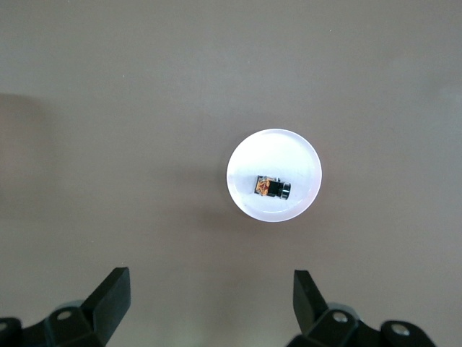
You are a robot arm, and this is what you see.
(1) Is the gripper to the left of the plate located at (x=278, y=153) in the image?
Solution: Yes
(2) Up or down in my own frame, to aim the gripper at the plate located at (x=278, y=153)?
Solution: Up
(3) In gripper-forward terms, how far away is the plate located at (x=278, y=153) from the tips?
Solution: 39.4 cm
